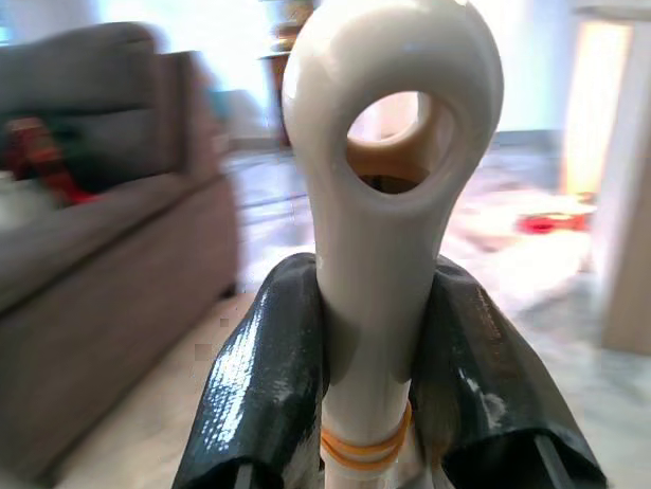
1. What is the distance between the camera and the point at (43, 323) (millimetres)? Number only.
883
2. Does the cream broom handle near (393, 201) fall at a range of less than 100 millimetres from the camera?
Yes.
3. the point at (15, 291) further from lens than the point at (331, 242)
Yes.
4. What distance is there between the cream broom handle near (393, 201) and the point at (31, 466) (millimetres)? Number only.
1161
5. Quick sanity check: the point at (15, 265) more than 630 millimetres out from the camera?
Yes.
